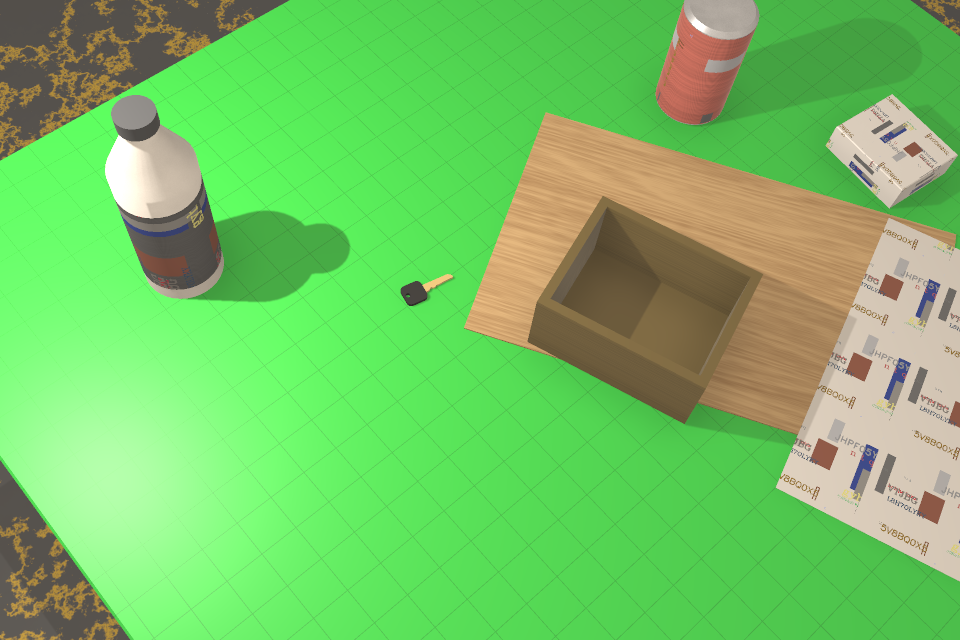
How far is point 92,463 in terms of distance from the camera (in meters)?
0.808

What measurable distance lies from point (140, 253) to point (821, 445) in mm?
562

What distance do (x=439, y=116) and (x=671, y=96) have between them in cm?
21.6

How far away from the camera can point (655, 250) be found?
2.903 feet

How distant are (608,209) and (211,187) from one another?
0.348 m

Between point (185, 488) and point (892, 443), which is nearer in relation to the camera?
point (185, 488)

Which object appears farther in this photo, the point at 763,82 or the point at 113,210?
the point at 763,82

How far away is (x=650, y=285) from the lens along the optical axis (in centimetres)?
91.4

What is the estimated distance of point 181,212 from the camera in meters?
0.784

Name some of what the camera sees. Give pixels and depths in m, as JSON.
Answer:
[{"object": "can", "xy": [705, 58], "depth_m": 0.927}, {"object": "bottle", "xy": [163, 202], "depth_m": 0.764}]

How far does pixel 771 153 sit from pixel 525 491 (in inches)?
16.29

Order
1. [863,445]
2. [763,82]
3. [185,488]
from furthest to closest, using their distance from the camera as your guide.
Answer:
[763,82] → [863,445] → [185,488]

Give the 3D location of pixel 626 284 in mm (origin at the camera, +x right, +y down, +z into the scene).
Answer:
(126, -30, 913)

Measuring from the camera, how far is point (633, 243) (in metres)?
0.893

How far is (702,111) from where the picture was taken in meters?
0.986

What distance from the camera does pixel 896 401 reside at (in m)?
0.880

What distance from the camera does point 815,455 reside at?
33.51 inches

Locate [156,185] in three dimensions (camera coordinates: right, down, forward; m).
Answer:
(-0.229, -0.095, 0.754)
